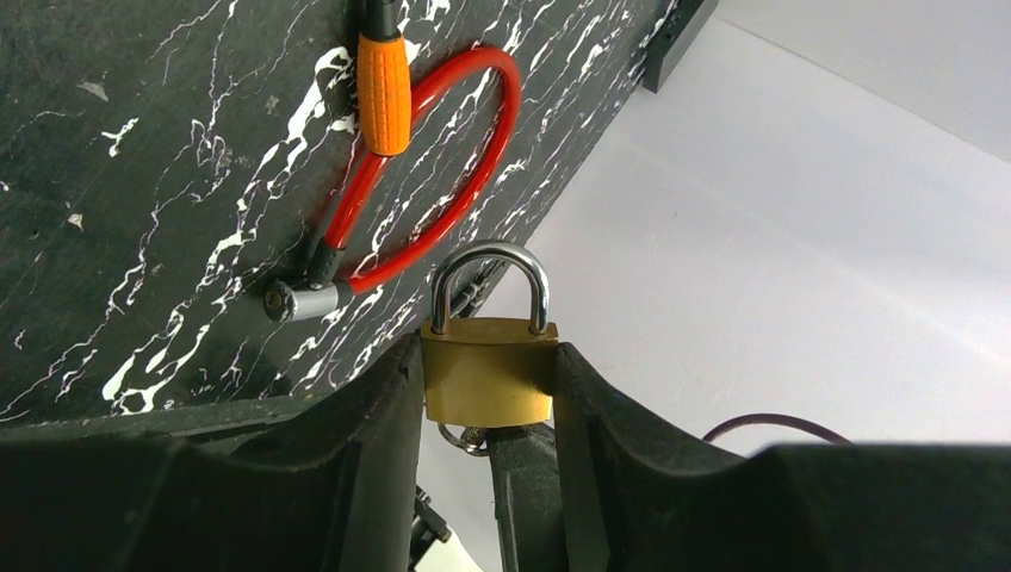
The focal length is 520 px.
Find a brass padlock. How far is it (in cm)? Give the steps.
Pixel: (485, 354)
Opposite edges: (421, 334), (557, 334)
Size in the image = 557 - 421 = 136 px
True size ≈ 3.7 cm
Distance from the camera = focal length * true size / size in the image = 520 * 3.7 / 136 = 14.1 cm
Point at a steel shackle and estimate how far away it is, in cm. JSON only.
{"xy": [503, 250], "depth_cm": 13.2}
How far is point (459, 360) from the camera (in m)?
0.138
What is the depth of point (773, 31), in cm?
74.5
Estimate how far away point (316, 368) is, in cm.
42.1
